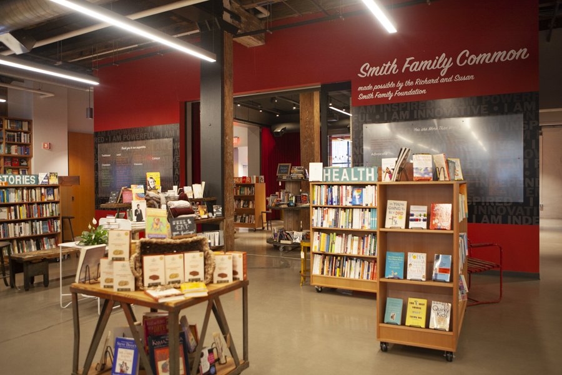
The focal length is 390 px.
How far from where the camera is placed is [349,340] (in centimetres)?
371

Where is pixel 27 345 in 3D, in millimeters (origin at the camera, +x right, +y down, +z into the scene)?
(-2368, 1477, 3682)

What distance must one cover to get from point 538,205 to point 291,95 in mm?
8598

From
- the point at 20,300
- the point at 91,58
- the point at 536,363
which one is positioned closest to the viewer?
the point at 536,363

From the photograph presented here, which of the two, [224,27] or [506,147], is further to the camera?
[224,27]

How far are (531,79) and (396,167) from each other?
12.8 ft

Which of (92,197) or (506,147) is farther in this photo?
(92,197)

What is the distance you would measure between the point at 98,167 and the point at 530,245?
9440 mm

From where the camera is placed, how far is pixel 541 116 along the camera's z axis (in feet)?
39.8

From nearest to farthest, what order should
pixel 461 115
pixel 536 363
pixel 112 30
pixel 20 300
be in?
pixel 536 363
pixel 20 300
pixel 461 115
pixel 112 30

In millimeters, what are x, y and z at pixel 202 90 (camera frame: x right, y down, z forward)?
(-1449, -1781, 7238)

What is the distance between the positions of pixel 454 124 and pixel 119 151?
7487 mm

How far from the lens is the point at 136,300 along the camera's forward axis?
2.38 metres

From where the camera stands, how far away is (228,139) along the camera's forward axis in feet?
23.8

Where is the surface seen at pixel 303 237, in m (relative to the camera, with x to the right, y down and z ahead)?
(0.50, 1.10, 8.60)

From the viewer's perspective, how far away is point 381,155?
6836mm

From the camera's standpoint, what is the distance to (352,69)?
7.11 m

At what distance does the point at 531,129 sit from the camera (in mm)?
5918

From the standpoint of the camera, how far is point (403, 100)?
6711 millimetres

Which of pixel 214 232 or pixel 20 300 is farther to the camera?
pixel 214 232

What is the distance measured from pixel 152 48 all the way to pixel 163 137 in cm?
216

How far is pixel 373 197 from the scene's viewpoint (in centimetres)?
486

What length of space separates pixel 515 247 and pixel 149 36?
623 cm
